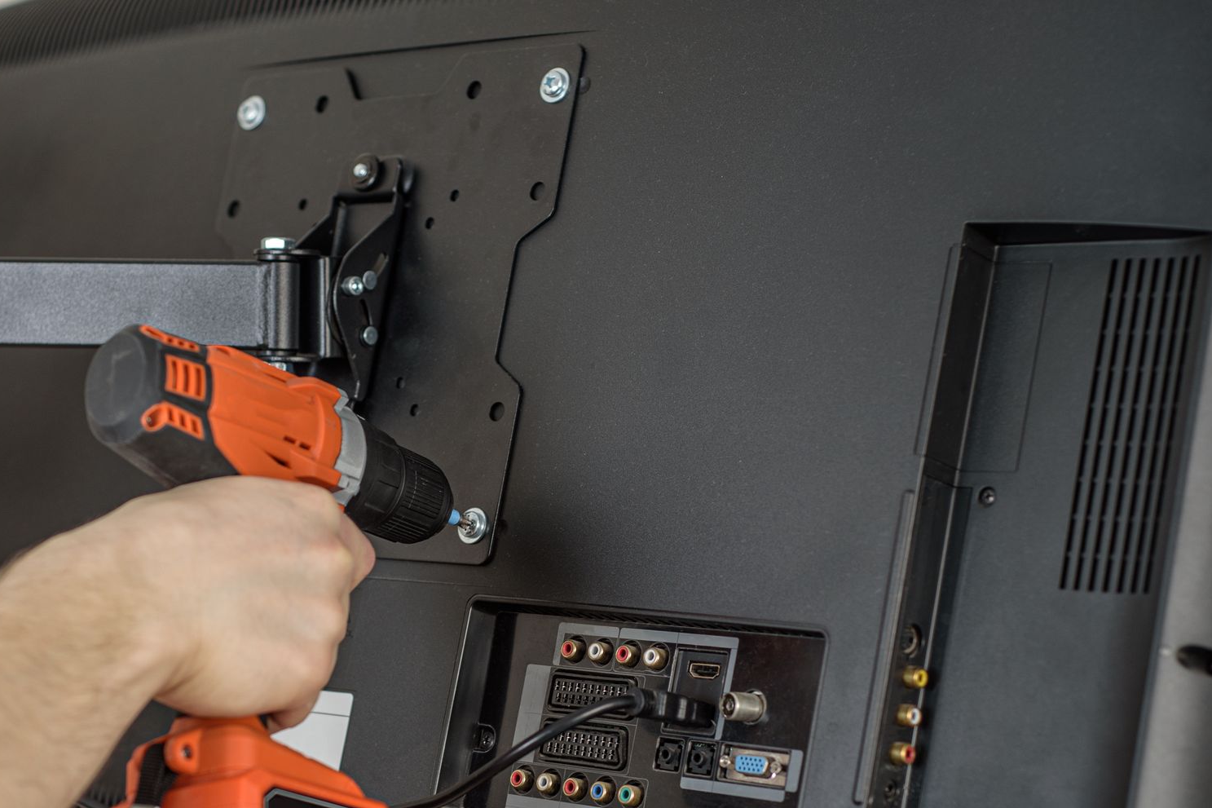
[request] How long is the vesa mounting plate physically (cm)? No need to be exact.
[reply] Probably 24 centimetres.
